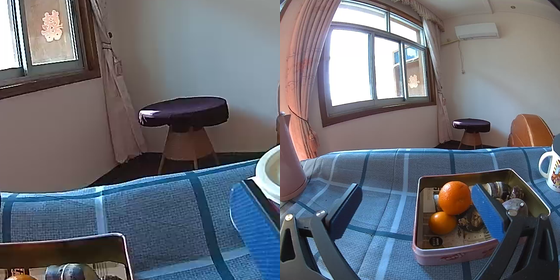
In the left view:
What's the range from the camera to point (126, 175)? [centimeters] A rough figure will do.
~237 centimeters
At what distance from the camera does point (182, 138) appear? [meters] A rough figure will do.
~2.01 meters
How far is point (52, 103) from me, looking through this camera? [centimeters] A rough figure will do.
~188 centimeters
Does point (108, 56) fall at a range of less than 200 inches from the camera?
yes
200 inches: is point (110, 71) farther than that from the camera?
no
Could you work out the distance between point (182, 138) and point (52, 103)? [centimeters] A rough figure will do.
~87 centimeters
